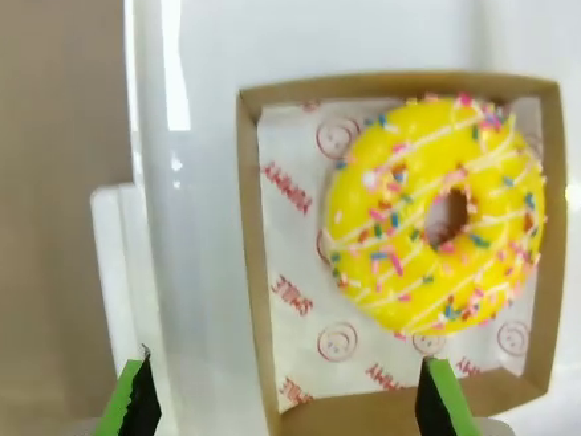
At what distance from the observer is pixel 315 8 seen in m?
0.18

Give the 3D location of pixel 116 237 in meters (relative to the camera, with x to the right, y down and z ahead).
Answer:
(-0.060, 0.007, 0.159)

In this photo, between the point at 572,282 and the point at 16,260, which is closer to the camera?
the point at 16,260

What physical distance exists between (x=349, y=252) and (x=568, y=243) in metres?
0.13

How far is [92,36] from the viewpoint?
0.17 metres

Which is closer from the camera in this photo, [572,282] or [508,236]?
[508,236]

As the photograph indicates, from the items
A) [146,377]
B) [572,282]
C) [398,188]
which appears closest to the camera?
[146,377]

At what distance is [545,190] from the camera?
0.601 feet

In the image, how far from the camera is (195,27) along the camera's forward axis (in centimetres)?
17.1

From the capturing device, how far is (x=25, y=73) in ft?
0.55

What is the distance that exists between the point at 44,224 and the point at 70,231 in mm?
12

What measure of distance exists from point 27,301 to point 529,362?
0.23 meters

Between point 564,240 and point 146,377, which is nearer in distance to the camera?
point 146,377

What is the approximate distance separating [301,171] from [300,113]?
0.02 meters

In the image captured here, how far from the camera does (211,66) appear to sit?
17.5 cm

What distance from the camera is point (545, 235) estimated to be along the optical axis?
0.19 m

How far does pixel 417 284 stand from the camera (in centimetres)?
16.6

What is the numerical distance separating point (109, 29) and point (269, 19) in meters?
0.06

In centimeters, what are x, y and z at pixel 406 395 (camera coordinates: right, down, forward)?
(5.3, 8.0, 20.3)

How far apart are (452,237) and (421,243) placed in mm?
31

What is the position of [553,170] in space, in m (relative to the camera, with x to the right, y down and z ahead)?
(0.109, -0.021, 0.178)

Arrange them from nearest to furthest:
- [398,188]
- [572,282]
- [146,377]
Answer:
[146,377]
[398,188]
[572,282]

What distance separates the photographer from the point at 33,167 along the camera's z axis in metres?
0.17
